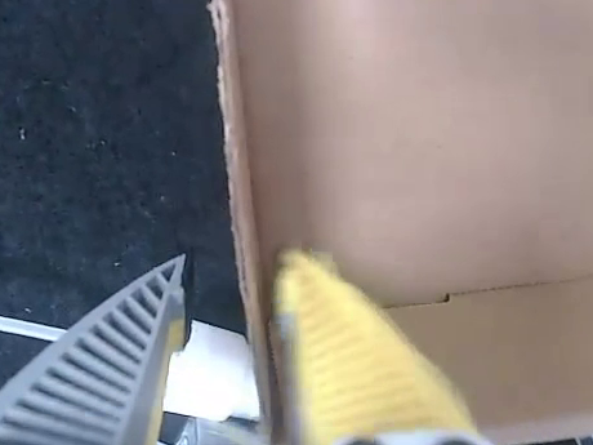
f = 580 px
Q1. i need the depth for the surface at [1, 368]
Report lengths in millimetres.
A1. That's 157 mm.

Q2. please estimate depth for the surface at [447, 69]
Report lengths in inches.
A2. 5.8 in, roughly.

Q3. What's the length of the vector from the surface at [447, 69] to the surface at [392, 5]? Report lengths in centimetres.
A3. The distance is about 2.1 cm.

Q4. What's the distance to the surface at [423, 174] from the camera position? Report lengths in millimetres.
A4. Estimated at 149 mm.

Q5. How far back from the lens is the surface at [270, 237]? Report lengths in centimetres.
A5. Its depth is about 14.5 cm.

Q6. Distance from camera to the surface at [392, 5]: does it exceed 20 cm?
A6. no

